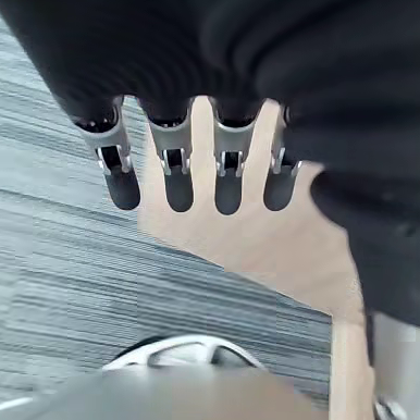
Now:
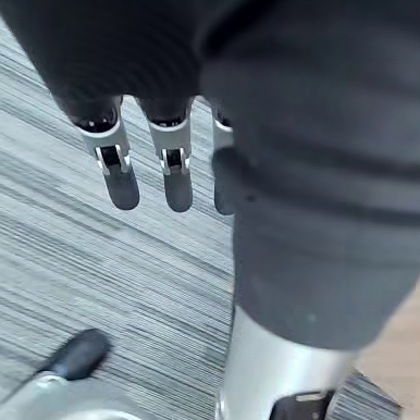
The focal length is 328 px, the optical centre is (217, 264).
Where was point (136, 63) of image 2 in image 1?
on the gripper
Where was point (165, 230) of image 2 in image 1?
[39, 184]
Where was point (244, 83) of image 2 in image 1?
on the gripper
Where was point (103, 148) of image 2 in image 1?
on the gripper
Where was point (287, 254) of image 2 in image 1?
moved
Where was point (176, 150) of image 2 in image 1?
on the gripper
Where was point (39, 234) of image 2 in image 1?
out of view
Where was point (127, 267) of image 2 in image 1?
[2, 234]
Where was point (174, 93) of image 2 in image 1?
on the gripper
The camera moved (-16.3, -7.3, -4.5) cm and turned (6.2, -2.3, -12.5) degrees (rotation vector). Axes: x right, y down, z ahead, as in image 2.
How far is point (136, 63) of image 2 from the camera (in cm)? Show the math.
Match in image 1: it moves with the camera, so can't triangulate
Depth by eye ≈ 6.1 cm
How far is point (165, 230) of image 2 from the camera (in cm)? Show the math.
Match in image 1: (39, 184)
Lens distortion: small
Without the rotation = (39, 184) rotated by (-6.2, 2.3, 12.5) degrees = (77, 188)
Disparity in x = 77 − 165 = -88 px
Pixels from centre = 77 − 217 = -140 px
Depth = (focal length × move right − pixels from centre × move ahead) / disparity = (328 × (-16.3) − (-140) × (-4.5)) / (-88) = (-5346.4 − 630) / (-88) = -5976.4 / (-88) = 67.9 cm
